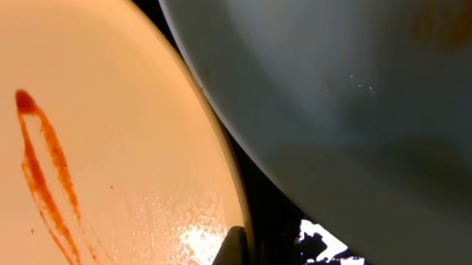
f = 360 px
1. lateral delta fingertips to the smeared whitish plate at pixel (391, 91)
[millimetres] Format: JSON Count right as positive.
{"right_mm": 32}
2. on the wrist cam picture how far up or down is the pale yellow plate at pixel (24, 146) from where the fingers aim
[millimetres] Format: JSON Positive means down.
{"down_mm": -8}
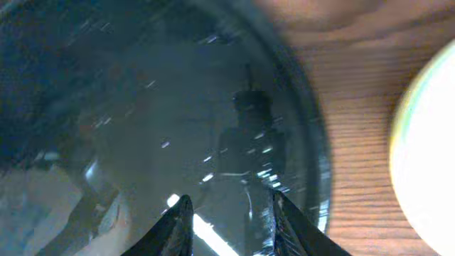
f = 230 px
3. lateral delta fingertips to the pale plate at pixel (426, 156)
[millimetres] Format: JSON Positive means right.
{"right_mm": 149}
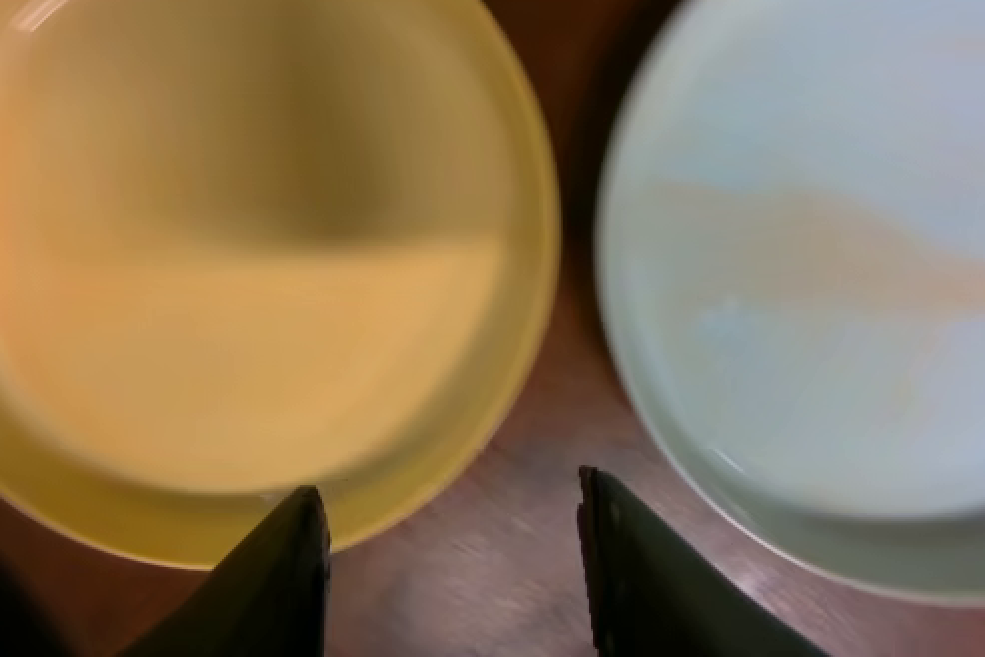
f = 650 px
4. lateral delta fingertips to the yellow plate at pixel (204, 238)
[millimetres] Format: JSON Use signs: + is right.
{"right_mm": -68}
